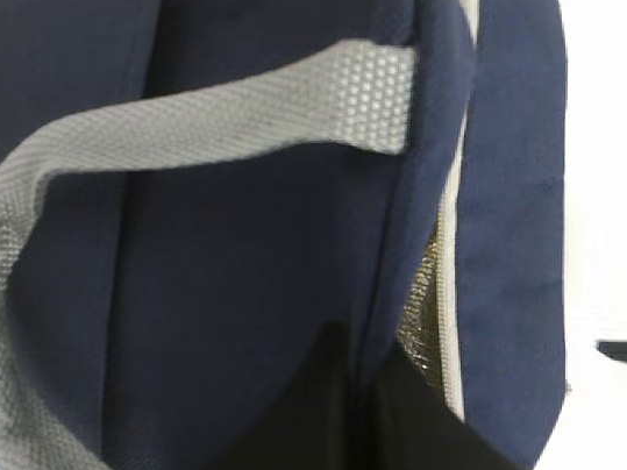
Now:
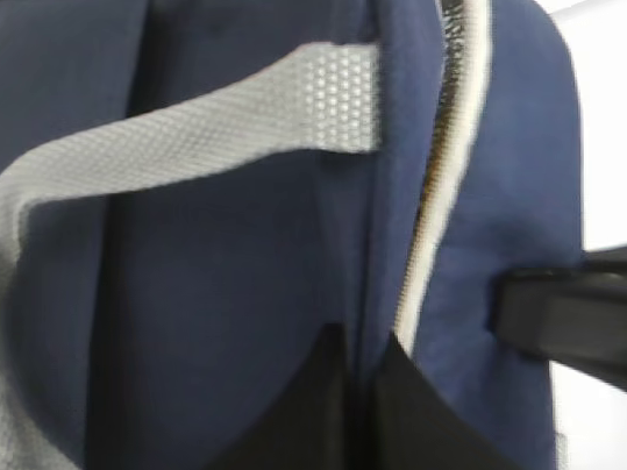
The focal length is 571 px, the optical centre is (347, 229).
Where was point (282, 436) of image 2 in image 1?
on the gripper
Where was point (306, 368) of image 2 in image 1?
on the gripper
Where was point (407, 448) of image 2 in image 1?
on the gripper
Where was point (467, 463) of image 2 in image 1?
on the gripper
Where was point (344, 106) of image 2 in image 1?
moved
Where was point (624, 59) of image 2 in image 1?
out of view
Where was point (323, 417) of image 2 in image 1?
on the gripper
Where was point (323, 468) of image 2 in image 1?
on the gripper
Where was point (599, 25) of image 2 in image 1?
out of view
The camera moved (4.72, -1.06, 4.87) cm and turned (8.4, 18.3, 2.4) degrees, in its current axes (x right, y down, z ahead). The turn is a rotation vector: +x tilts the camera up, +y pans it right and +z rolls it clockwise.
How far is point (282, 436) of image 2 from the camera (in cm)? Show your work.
In image 1: it moves with the camera, so can't triangulate
Depth by eye ≈ 7.5 cm
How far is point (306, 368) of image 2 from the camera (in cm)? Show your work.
In image 1: it moves with the camera, so can't triangulate
Depth by eye ≈ 9.5 cm
